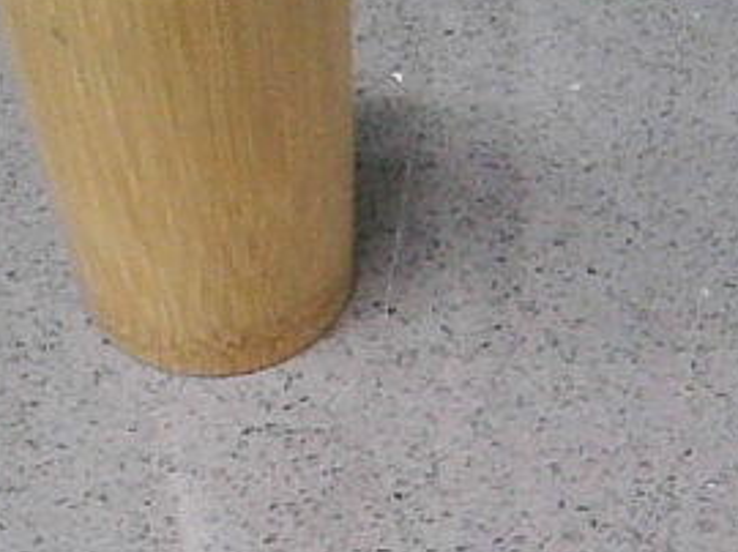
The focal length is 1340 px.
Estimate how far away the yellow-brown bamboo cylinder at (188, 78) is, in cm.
30.3
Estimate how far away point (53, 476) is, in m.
0.35
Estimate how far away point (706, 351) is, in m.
0.39
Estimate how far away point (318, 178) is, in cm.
33.2
